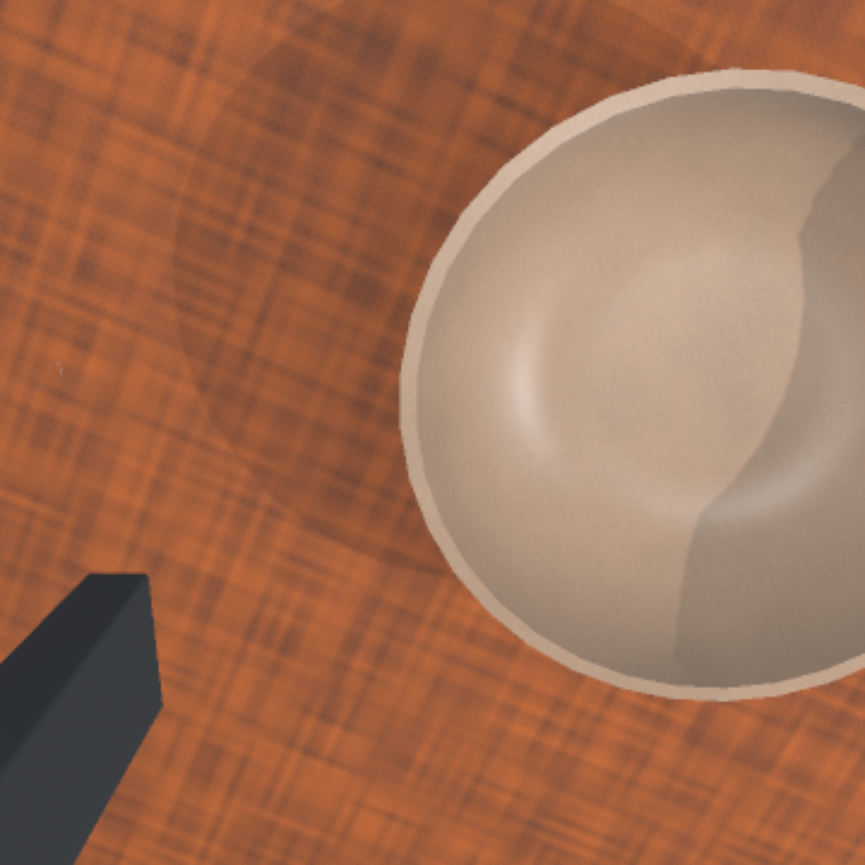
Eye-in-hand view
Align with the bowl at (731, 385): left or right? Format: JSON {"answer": "right"}
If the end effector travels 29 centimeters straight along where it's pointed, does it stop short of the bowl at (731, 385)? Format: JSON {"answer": false}
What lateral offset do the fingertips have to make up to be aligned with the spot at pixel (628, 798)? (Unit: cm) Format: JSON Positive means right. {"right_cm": 1.5}
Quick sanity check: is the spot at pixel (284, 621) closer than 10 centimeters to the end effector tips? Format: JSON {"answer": false}
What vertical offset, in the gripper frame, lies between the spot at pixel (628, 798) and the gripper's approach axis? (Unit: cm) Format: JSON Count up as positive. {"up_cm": -11.3}
